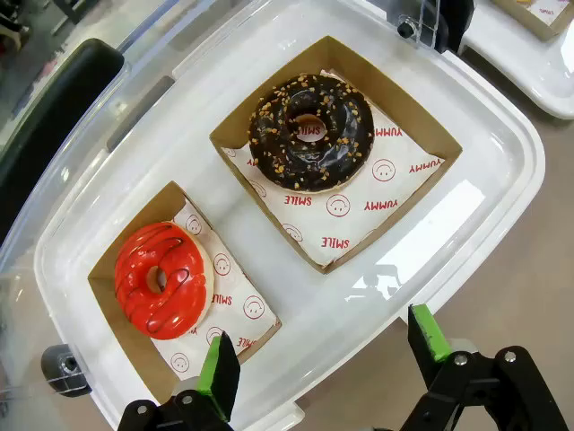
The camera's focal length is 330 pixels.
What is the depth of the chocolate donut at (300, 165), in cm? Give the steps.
True size ~ 9.0 cm
Edge pixels: (247, 133), (373, 133)
Apparent size = 373 - 247 = 126 px
Depth = focal length * true size / apparent size = 330 * 9.0 / 126 = 23.6 cm
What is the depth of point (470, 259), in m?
0.195
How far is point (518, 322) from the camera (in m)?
0.201
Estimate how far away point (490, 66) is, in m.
0.229
